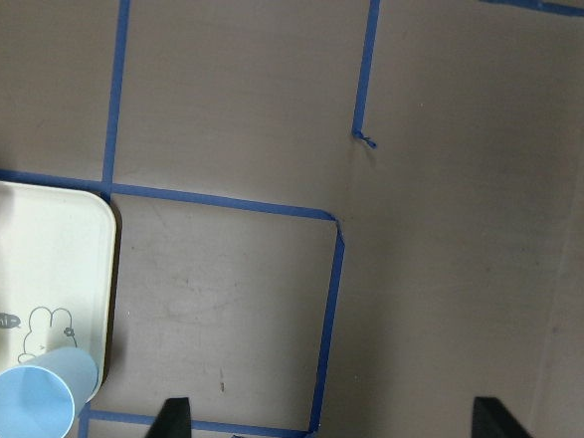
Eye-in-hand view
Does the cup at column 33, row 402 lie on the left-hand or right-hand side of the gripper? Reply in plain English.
Left, I think.
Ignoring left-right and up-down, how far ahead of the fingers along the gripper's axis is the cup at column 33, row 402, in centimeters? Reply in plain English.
26.4 cm along the approach axis.
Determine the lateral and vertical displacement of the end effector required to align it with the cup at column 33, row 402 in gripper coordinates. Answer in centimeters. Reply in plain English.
It's 26.9 cm to the left and 12.8 cm down in the gripper's frame.
